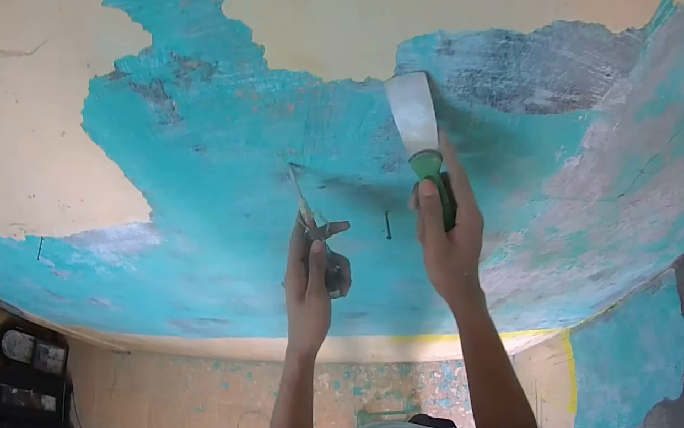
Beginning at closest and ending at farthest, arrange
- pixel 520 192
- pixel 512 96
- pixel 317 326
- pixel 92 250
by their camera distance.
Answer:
pixel 512 96, pixel 317 326, pixel 520 192, pixel 92 250

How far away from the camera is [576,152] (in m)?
0.357

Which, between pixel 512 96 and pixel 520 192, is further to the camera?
pixel 520 192

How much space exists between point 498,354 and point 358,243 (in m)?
0.308

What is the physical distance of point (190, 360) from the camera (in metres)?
1.996

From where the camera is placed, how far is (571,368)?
46.45 inches

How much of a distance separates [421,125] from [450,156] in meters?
0.041

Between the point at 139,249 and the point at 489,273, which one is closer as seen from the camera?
the point at 139,249

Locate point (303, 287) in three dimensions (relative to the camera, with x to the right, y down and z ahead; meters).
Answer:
(-0.043, 0.082, 0.371)

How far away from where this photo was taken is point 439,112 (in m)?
0.332

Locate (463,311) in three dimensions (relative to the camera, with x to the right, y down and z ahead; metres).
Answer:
(0.131, 0.099, 0.334)

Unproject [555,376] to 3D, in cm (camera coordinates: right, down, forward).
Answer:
(111.1, 77.1, 133.4)

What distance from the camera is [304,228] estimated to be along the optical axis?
40.3 centimetres

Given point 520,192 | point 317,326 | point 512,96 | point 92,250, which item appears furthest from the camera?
point 92,250

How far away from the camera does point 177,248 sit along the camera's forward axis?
599 millimetres

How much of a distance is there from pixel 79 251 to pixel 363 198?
64.3cm

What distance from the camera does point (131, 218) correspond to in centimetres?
50.8

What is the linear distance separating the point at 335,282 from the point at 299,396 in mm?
149

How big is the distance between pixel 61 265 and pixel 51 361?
2248 mm

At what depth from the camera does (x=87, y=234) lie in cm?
54.3

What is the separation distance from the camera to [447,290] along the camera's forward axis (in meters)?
0.329

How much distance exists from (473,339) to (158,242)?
561mm
